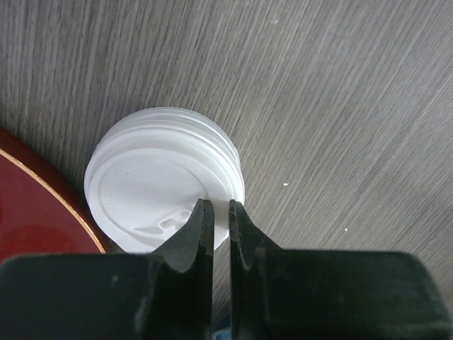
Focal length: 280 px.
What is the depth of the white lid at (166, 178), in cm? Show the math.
Actual span ≈ 8.0 cm
Opposite edges: (85, 184), (240, 174)
Span in pixels = sqrt((240 - 85)^2 + (184 - 174)^2) = 155 px
Depth = focal length * actual span / span in pixels = 280 * 8.0 / 155 = 14.5 cm
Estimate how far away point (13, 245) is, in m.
0.188
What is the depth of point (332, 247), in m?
0.231
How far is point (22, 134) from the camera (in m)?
0.153
